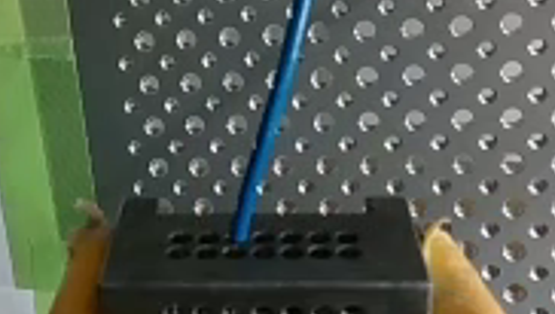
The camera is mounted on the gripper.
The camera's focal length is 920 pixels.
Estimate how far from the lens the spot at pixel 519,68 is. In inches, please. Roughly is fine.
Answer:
15 in or so.
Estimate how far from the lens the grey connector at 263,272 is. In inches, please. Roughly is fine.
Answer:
5 in or so.
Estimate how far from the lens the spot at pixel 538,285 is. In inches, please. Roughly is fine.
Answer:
16 in or so.
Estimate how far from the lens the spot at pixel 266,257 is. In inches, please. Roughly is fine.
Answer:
5 in or so.
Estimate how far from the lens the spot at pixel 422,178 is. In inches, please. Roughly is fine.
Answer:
16 in or so.
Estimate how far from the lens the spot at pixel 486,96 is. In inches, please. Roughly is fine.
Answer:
16 in or so.
